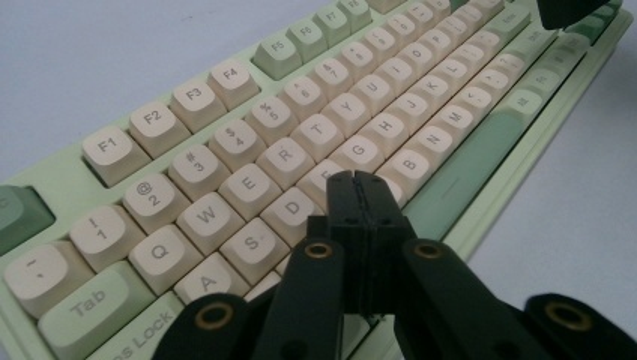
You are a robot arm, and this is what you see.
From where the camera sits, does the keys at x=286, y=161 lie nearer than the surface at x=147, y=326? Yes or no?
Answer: No
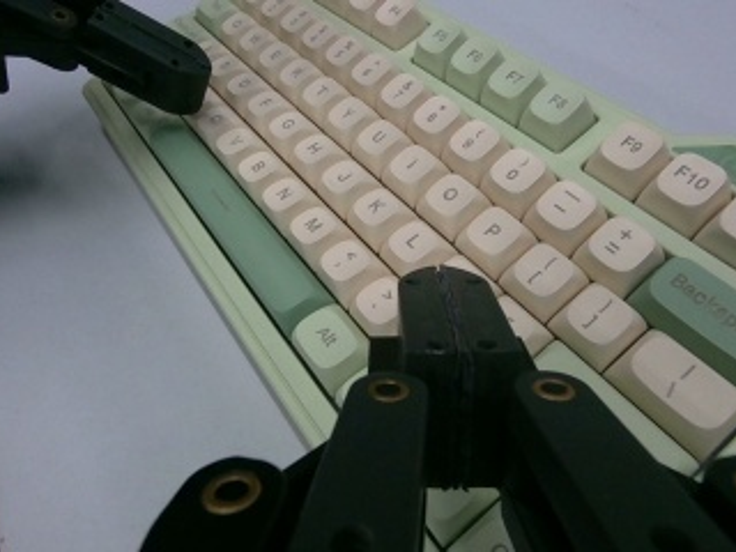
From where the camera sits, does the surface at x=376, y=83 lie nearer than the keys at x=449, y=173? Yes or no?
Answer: No
